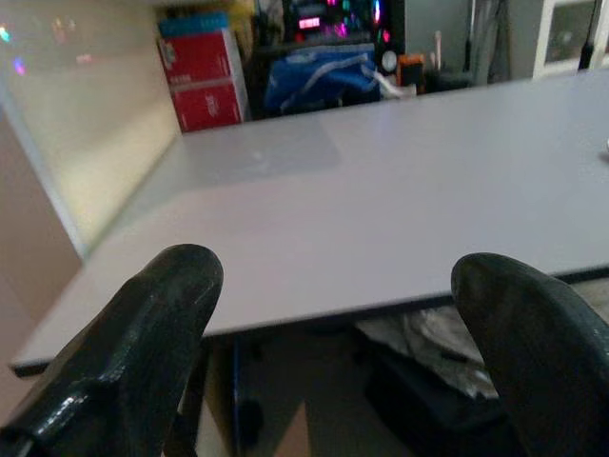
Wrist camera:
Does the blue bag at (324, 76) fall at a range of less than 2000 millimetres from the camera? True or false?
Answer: true
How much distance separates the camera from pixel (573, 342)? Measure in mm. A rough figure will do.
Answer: Looks like 64 millimetres.
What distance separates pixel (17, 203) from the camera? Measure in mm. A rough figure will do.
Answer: 393 millimetres from the camera.
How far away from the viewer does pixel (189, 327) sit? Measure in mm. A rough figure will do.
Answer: Around 81 millimetres.
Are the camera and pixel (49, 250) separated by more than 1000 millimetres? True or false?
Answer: false
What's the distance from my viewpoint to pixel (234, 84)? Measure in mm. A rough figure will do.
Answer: About 914 millimetres from the camera.
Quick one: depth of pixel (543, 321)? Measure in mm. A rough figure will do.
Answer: About 70 millimetres from the camera.
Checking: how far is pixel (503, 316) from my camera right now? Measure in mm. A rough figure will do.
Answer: That's 81 millimetres.
